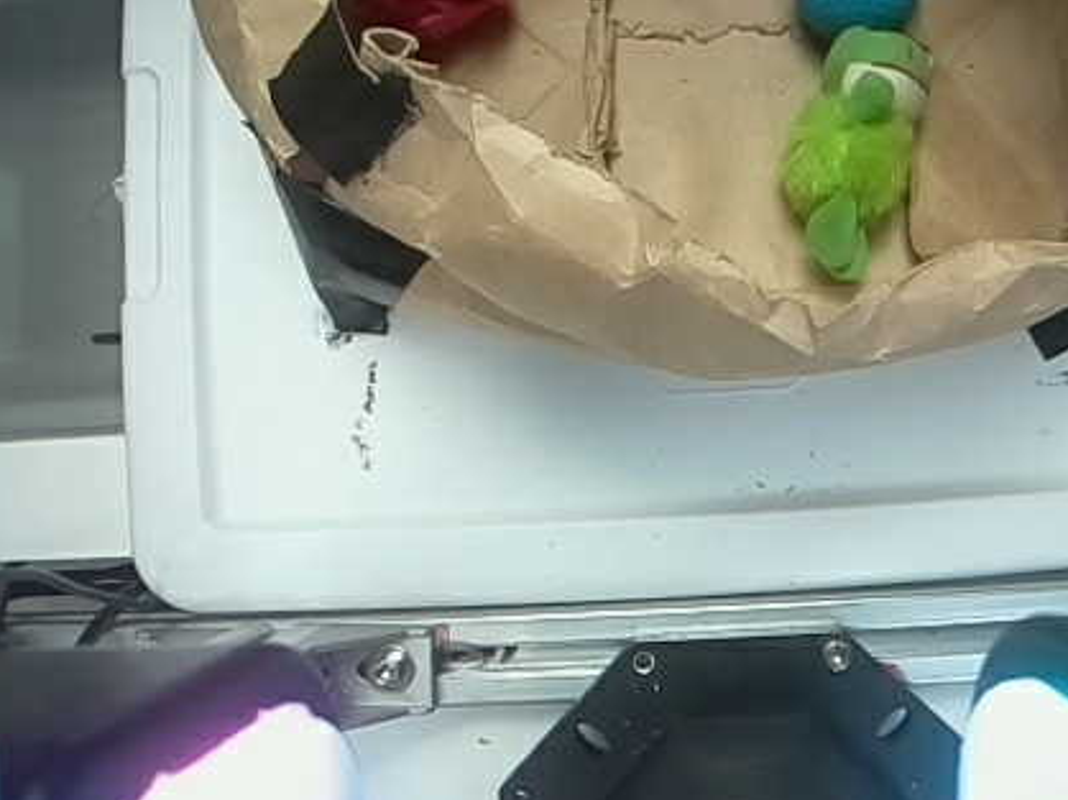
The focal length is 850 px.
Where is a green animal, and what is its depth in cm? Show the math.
Location: (852, 141)
Endpoints: (827, 268), (875, 33)
Apparent span = √((875 - 827)² + (268 - 33)²) = 240 px
Physical span ≈ 7.2 cm
Depth = focal length · physical span / apparent span = 850 · 7.2 / 240 = 25.5 cm
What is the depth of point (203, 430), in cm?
28.4
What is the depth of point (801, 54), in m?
0.285
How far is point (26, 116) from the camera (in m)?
0.316
